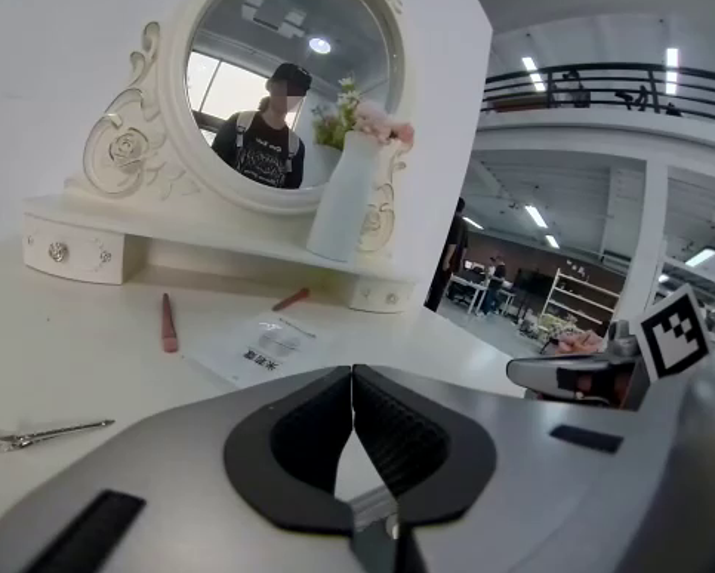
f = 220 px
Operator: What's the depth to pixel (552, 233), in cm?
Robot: About 437.1 cm.
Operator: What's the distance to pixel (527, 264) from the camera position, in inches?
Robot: I'd say 196.2 in.
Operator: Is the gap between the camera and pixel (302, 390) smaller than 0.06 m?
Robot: nope
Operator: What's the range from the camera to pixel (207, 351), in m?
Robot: 0.197 m.
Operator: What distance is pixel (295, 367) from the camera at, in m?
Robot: It's about 0.229 m away.
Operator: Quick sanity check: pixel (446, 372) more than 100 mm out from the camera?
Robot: yep
